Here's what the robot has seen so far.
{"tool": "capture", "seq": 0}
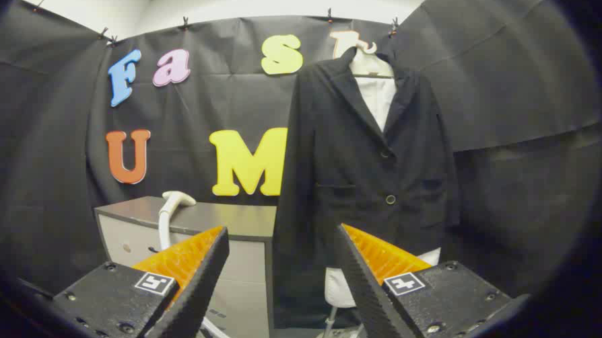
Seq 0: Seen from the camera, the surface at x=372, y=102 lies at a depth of 21 inches.
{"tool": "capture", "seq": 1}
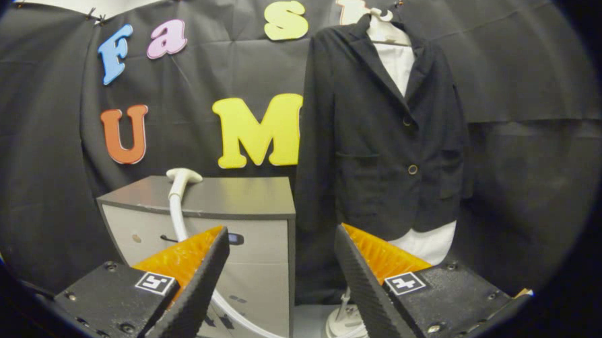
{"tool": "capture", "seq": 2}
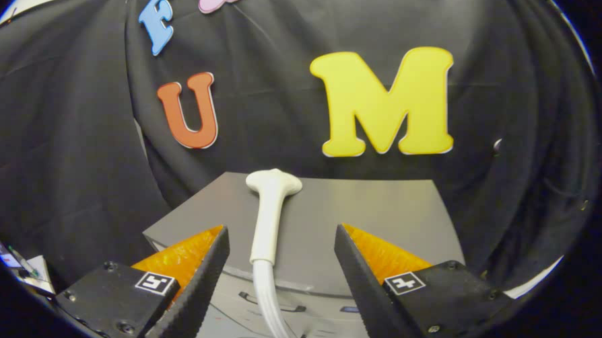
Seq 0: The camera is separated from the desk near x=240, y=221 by 22 inches.
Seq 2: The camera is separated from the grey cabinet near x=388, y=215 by 13 inches.
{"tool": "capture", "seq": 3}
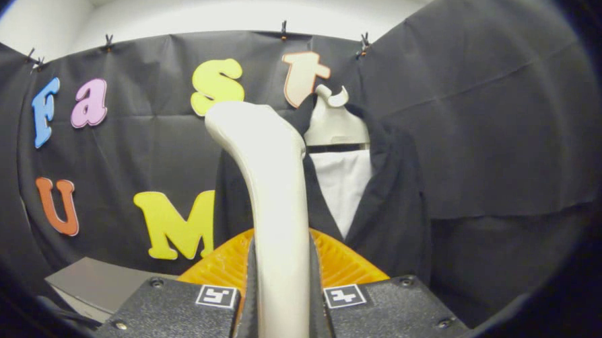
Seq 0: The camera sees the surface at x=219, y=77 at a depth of 33 inches.
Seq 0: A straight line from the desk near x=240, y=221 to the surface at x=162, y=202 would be 13 inches long.
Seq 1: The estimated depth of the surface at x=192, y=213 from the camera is 16 inches.
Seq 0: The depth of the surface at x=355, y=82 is 21 inches.
